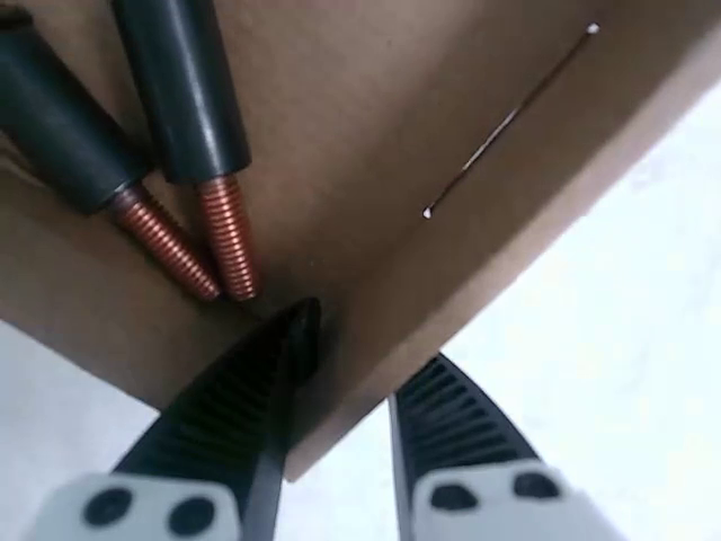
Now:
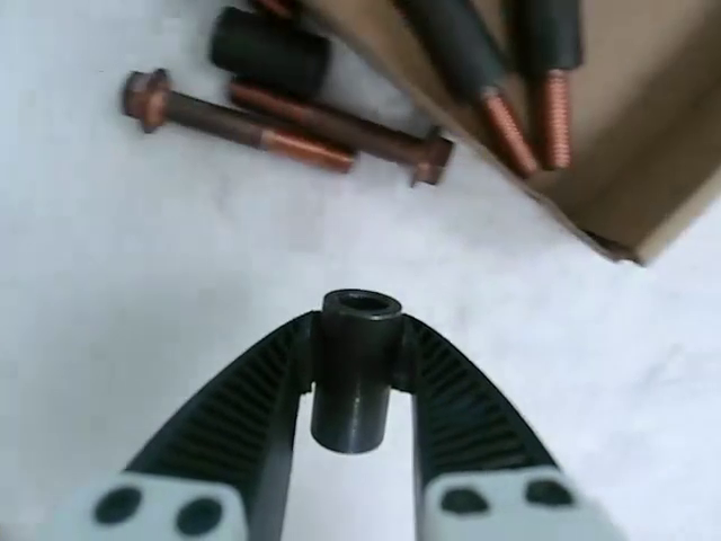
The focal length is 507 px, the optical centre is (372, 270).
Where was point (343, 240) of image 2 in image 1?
[64, 381]
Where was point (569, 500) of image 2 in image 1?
on the gripper
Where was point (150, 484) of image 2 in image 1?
on the gripper
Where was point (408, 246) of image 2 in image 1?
hidden
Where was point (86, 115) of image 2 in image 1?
out of view
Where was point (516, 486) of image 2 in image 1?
on the gripper
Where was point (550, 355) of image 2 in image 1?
[339, 489]
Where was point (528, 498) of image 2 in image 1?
on the gripper
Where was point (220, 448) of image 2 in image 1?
on the gripper
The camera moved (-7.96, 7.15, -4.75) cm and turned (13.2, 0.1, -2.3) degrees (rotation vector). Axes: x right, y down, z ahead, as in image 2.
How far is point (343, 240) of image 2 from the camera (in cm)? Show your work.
Same point in image 1: (64, 381)
Lens distortion: small
Corrected for the turn = (64, 381) rotated by (-13.2, -0.1, 2.3) degrees = (31, 498)
Disparity in x = 31 - 343 = -312 px
Pixels from centre = 31 - 372 = -341 px
Depth = (focal length * move right - pixels from centre * move ahead) / disparity = (507 * (-7.96) - (-341) * (-4.75)) / (-312) = (-4035.72 - 1619.75) / (-312) = -5655.47 / (-312) = 18.1 cm
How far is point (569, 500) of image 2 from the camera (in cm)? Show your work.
Same point in image 1: it moves with the camera, so can't triangulate
Depth ≈ 7.7 cm
